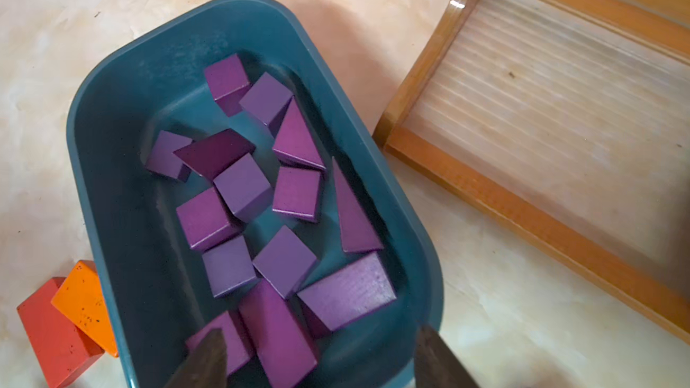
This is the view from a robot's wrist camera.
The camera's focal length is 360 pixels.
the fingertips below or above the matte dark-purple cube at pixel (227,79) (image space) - below
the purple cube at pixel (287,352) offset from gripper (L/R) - left by 0.018 metres
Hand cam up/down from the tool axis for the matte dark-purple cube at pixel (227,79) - up
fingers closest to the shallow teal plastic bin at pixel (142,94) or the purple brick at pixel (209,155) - the purple brick
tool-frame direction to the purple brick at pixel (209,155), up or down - down
